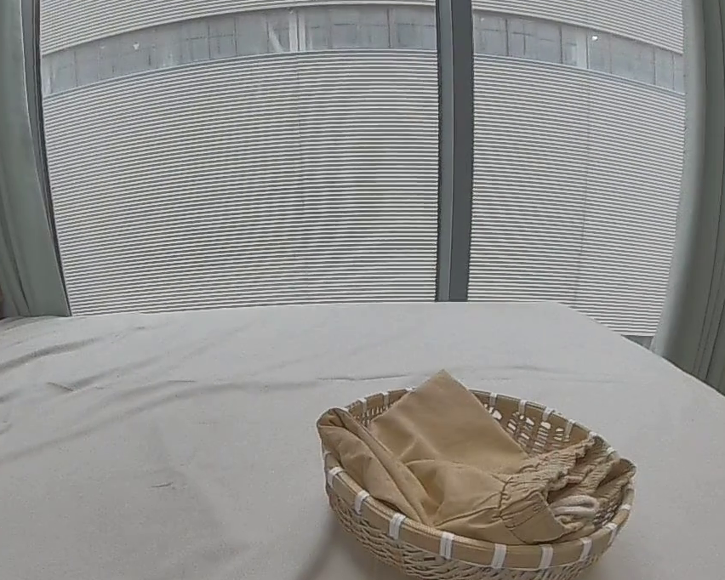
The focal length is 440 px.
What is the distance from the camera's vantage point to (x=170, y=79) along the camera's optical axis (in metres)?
1.404

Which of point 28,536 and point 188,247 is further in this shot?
point 188,247

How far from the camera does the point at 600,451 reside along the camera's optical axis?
0.371 metres

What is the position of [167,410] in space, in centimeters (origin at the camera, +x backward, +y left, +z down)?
(-61.3, 29.6, 17.1)

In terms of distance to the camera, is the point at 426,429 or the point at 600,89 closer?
the point at 426,429

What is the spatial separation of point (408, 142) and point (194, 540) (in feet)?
4.544

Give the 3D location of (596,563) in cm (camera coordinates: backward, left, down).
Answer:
(-30.4, -20.8, 21.7)

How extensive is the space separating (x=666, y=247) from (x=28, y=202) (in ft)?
7.191

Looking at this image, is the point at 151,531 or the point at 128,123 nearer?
the point at 151,531

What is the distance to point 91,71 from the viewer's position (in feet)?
4.524

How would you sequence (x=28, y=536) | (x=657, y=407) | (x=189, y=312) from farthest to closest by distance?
(x=189, y=312)
(x=657, y=407)
(x=28, y=536)

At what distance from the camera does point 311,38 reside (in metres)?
1.423

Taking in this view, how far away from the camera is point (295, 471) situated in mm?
459

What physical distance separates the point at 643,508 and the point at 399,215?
1.236 metres

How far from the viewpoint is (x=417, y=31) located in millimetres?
1441

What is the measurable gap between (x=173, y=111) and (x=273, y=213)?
1.601 feet

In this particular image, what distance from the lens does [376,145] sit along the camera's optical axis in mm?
1481

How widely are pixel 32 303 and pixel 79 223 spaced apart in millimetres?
328

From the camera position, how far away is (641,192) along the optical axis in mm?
1449

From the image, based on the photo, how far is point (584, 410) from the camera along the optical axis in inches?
24.53

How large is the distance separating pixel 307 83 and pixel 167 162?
0.521 metres

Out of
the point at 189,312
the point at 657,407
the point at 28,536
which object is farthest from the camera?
the point at 189,312

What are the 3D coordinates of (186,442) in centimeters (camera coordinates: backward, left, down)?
(-52.2, 22.9, 19.0)
